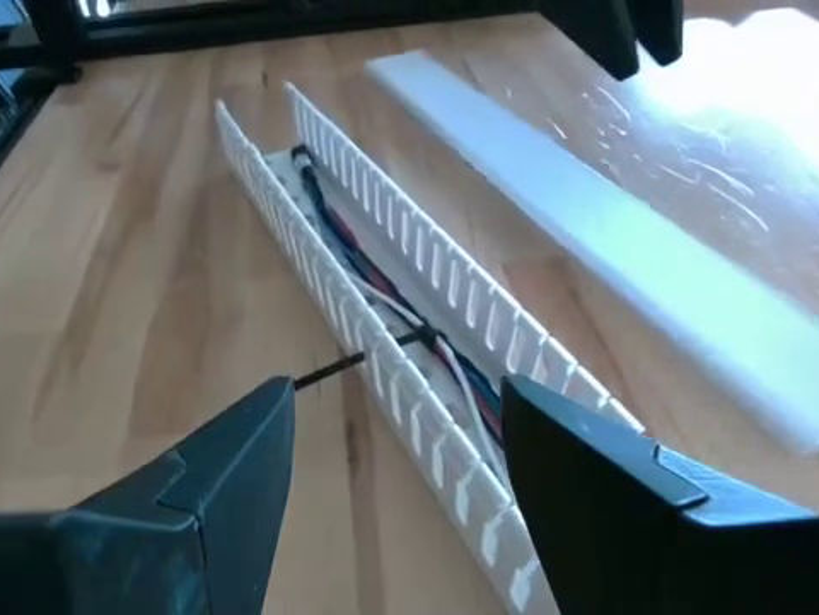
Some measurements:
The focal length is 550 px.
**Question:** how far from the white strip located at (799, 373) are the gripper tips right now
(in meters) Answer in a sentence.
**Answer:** The white strip located at (799, 373) is located 0.205m from the end effector's fingertips.

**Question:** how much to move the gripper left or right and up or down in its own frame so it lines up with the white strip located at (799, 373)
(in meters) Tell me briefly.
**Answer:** Shift 0.171m to the right and 0.046m down.

